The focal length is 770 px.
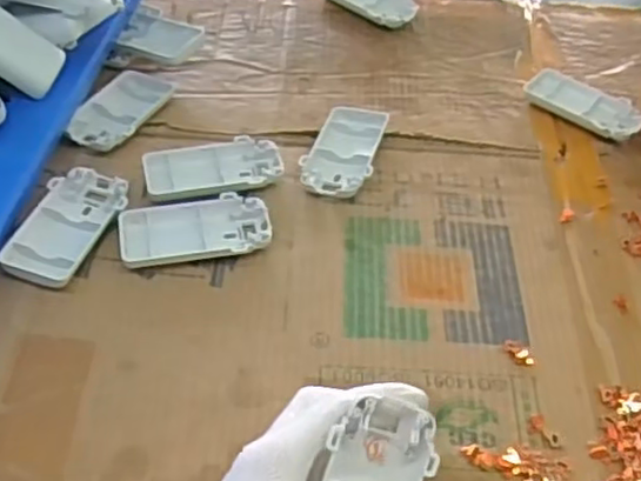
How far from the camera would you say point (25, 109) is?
53.0 cm

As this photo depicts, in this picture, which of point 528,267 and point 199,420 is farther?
point 528,267

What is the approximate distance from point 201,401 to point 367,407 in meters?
0.119

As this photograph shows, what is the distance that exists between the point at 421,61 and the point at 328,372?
1.079 feet

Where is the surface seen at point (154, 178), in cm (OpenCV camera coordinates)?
(-11.3, -4.3, 53.1)

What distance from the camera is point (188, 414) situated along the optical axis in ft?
1.398

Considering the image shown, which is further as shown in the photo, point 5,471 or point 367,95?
point 367,95

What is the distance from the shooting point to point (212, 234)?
50.6cm

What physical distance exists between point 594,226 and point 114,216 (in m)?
0.328

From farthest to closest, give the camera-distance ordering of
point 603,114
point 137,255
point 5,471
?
point 603,114 > point 137,255 > point 5,471

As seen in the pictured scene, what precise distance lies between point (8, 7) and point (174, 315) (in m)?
0.261

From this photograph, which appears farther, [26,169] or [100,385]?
[26,169]

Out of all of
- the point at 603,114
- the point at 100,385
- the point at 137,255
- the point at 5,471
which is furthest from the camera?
the point at 603,114

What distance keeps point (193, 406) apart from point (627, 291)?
0.286 metres

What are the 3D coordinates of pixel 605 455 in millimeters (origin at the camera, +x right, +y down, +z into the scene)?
(155, 117, 420)

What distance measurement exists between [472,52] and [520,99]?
7.4 cm

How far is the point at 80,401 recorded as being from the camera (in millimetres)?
428

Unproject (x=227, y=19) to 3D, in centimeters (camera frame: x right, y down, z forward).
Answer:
(-8.4, -19.9, 69.6)

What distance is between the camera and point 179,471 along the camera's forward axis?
403 millimetres

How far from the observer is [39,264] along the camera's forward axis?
470mm

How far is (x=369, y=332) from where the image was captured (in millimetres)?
467

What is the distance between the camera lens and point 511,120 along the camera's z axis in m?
0.617

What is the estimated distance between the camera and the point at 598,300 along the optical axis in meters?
0.495
